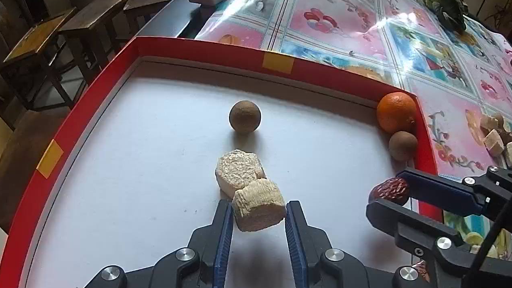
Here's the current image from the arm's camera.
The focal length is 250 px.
(1) Could you tell me the width of the brown round fruit at (244, 114)? Report lengths in inches. Answer in JSON.
Solution: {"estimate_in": 0.8}
